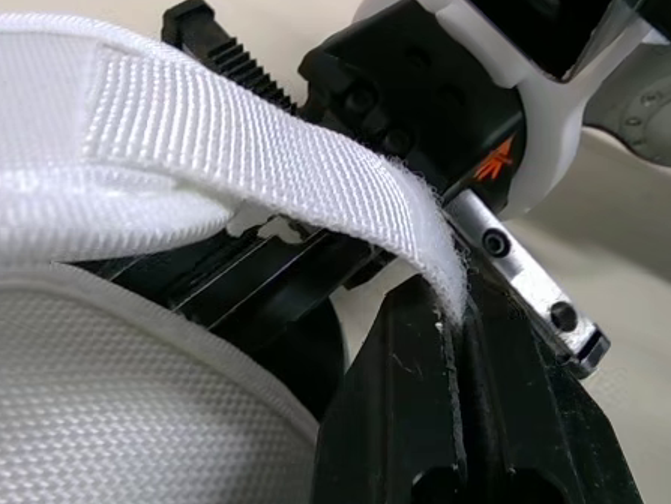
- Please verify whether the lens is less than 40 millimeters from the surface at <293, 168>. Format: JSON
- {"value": false}
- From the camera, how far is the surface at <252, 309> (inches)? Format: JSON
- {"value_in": 4.0}
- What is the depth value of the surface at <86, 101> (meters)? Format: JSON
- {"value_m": 0.065}
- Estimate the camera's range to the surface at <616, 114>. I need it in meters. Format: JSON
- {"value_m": 0.176}
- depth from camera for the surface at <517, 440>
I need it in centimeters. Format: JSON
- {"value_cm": 5.8}
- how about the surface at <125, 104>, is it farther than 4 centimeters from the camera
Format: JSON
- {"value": true}
